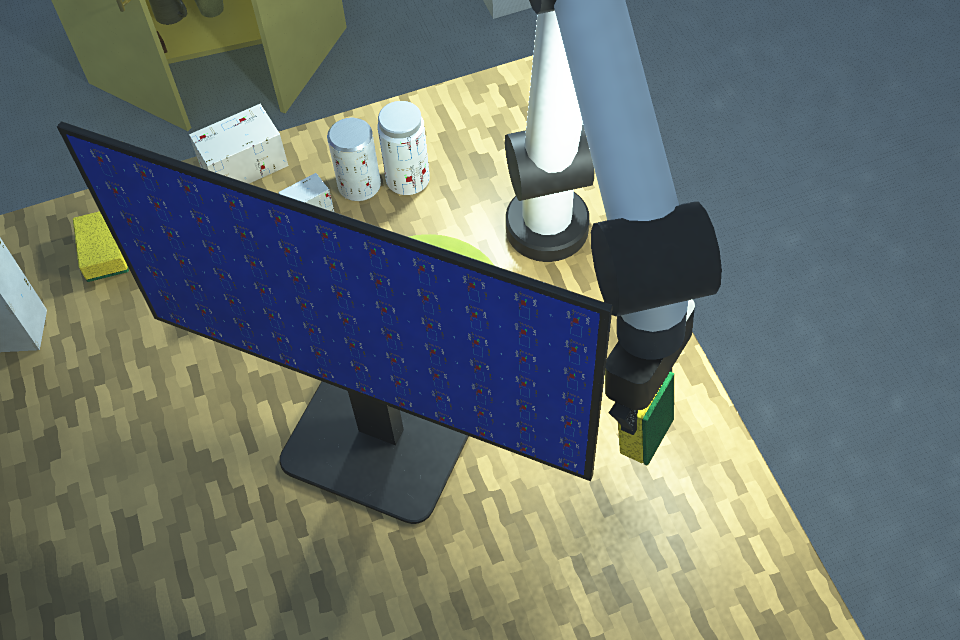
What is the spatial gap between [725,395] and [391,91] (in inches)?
64.07

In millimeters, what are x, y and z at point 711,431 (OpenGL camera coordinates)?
(308, -148, -1544)

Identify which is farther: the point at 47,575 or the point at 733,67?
the point at 733,67

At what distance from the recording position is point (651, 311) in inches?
45.03

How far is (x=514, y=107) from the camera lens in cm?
186.1

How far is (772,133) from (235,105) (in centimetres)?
133.6

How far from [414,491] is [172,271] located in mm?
417

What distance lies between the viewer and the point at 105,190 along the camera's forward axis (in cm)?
125.5

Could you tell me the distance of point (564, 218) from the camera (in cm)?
166.0

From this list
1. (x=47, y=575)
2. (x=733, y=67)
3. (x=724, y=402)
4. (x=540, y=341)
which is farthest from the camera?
(x=733, y=67)

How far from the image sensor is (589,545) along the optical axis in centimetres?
146.5

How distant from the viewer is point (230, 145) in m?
1.739

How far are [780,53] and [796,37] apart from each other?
73mm

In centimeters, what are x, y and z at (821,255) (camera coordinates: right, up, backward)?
(77.3, 14.6, -263.0)

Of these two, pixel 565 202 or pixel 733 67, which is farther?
pixel 733 67

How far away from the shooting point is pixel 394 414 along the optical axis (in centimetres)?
148.5

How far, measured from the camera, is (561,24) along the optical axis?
1.173 metres
